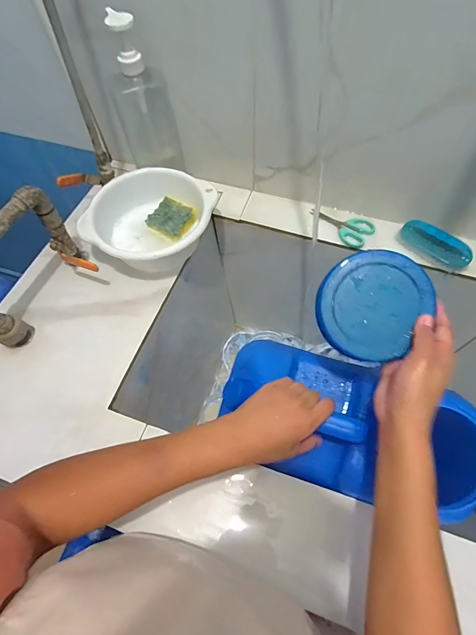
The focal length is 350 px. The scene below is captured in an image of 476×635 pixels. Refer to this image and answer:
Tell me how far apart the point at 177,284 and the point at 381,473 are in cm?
44.1

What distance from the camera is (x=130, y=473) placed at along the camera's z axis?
329mm

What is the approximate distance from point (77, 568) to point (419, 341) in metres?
0.36

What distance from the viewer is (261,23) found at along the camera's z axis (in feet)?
1.59

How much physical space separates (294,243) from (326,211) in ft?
0.34

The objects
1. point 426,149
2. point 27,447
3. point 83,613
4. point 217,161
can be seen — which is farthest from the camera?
point 217,161

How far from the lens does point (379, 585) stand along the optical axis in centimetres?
29.6

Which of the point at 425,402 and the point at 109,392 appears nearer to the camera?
the point at 425,402

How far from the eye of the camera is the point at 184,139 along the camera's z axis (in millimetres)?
665

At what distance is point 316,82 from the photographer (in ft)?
1.71

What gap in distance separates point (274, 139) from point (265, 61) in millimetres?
118

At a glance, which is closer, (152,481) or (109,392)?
(152,481)

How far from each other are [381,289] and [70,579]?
379 mm

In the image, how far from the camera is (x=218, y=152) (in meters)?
0.68

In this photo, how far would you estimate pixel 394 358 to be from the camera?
365 millimetres

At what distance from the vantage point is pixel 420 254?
0.61m

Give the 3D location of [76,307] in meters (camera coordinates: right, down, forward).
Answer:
(-0.277, -0.016, 0.594)

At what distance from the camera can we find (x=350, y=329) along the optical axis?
1.231ft

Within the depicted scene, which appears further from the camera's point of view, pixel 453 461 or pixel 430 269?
pixel 430 269

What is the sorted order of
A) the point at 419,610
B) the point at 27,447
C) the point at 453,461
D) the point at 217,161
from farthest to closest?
the point at 217,161
the point at 27,447
the point at 453,461
the point at 419,610

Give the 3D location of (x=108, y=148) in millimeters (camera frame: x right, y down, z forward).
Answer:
(-279, -362, 757)

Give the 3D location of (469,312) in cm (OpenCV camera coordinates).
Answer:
(41.6, -0.9, 62.2)

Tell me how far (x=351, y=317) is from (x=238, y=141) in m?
0.44
